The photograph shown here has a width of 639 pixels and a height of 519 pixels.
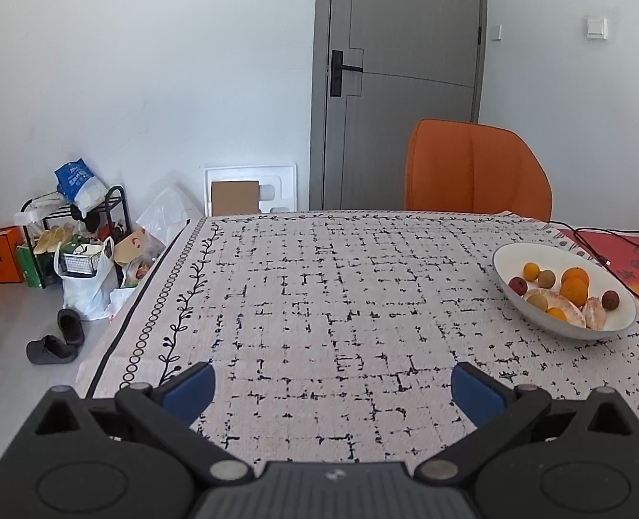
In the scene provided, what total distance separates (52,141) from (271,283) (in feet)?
6.364

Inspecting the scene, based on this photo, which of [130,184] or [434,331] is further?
[130,184]

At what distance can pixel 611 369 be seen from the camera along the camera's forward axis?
0.273 m

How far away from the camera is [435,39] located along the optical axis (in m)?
1.508

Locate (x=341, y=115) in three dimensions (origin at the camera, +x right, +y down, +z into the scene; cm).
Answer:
(10.1, -71.0, 166.6)

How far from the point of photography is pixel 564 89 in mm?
1019

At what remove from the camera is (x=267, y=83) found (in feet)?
5.150

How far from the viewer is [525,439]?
0.067m

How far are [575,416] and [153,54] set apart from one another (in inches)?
76.08

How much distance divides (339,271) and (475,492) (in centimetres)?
39.1

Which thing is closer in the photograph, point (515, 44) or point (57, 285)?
point (515, 44)

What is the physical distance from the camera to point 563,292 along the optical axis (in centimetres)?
36.3

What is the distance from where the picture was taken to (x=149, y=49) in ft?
4.603

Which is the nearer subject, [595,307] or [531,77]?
[595,307]

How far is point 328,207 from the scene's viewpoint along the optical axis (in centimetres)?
187.2

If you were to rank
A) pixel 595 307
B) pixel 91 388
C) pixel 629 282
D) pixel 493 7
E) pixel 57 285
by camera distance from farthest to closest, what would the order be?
pixel 57 285, pixel 493 7, pixel 629 282, pixel 595 307, pixel 91 388

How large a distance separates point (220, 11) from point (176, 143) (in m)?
0.703

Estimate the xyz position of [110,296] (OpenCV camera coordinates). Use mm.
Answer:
(-989, 161, 1485)

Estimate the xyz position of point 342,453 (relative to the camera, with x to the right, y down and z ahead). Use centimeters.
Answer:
(1.5, 13.3, 22.2)

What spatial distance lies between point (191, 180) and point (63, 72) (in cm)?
101.0

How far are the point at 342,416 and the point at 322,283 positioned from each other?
183mm

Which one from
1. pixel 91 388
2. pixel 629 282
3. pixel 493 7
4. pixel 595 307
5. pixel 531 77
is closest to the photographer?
pixel 91 388

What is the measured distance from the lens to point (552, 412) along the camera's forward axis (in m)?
0.073
